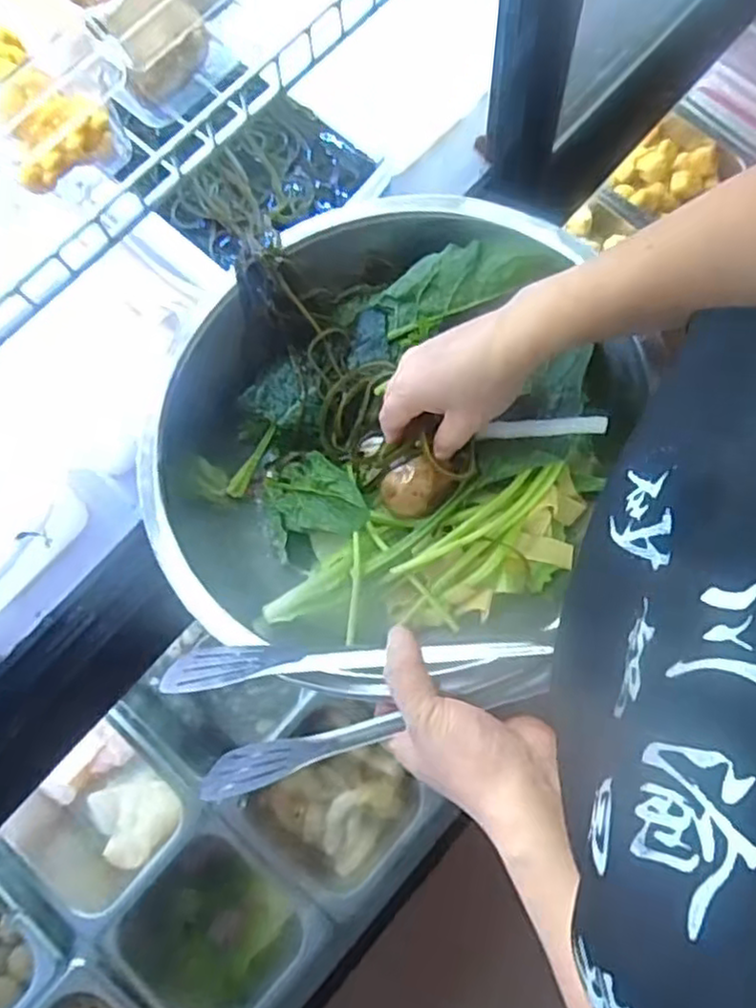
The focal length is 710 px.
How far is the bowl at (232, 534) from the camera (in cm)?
54.6
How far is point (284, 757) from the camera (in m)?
0.387
